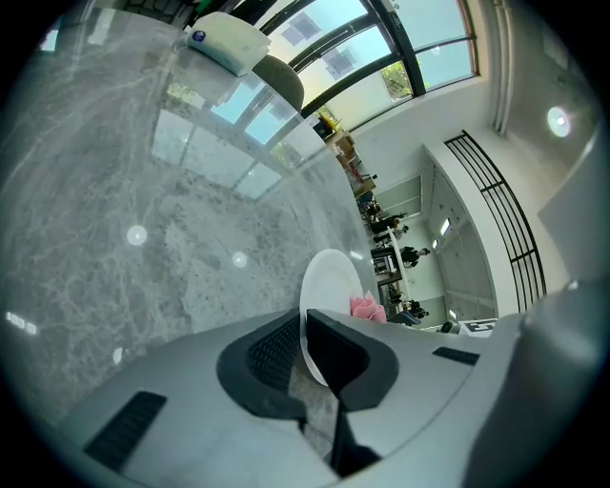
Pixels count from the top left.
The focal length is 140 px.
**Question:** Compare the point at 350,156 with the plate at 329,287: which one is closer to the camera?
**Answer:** plate at 329,287

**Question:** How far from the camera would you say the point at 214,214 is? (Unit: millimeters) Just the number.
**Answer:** 92

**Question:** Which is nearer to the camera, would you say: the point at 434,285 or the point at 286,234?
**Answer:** point at 286,234

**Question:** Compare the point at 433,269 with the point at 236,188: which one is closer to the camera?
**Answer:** point at 236,188

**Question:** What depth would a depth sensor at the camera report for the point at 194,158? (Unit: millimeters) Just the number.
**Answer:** 87

